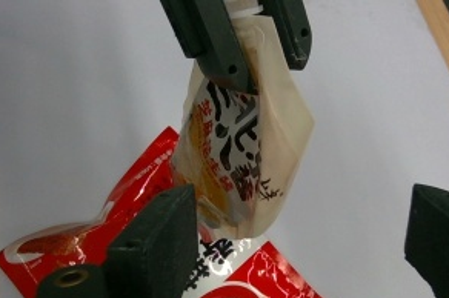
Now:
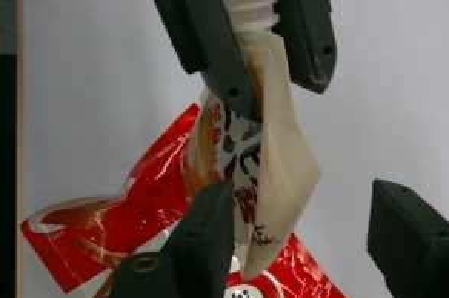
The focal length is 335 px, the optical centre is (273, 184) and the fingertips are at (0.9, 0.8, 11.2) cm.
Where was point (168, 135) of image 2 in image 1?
[145, 158]
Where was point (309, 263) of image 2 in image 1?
[291, 273]
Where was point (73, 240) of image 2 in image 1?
[52, 267]
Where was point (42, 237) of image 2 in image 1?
[18, 267]
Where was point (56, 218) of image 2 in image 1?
[33, 247]
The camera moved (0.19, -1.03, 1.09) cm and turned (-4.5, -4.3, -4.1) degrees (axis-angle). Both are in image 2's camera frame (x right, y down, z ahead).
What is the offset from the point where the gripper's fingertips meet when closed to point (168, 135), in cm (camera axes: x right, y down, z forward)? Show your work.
Same point in image 1: (145, 158)
Lens distortion: small
With the camera's turn undone = (145, 158) rotated by (4.5, 4.3, 4.1) degrees = (175, 124)
Disparity in y = 124 - 135 = -11 px
Pixels from centre = 124 - 184 = -60 px
Depth = (focal length × move down - pixels from centre × move ahead) / disparity = (335 × (-1.03) - (-60) × 1.09) / (-11) = (-345.05 - (-65.4)) / (-11) = -279.65 / (-11) = 25.4 cm
Right of the camera = (x - centre x) × depth / focal length = (168 - 273) × 25.4 / 335 = -8.0 cm
Down from the camera = (y - centre y) × depth / focal length = (135 - 184) × 25.4 / 335 = -3.7 cm
From the fingertips = (right, down, depth) - fingertips = (-8.0, -3.7, 25.4) - (0.9, 0.8, 11.2) = (-8.9, -4.5, 14.2) cm
Between the fingers? no
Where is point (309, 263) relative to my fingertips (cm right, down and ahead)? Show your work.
Same point in image 1: (291, 273)
Lens distortion: small
With the camera's turn undone = (291, 273) rotated by (4.5, 4.3, 4.1) degrees = (310, 248)
Disparity in y = 248 - 263 = -15 px
Pixels from centre = 248 - 184 = 64 px
Depth = (focal length × move down - pixels from centre × move ahead) / disparity = (335 × (-1.03) - 64 × 1.09) / (-15) = (-345.05 - 69.76) / (-15) = -414.81 / (-15) = 27.7 cm
Right of the camera = (x - centre x) × depth / focal length = (309 - 273) × 27.7 / 335 = 3.0 cm
Down from the camera = (y - centre y) × depth / focal length = (263 - 184) × 27.7 / 335 = 6.5 cm
From the fingertips = (right, down, depth) - fingertips = (3.0, 6.5, 27.7) - (0.9, 0.8, 11.2) = (2.1, 5.7, 16.5) cm
Between the fingers? no
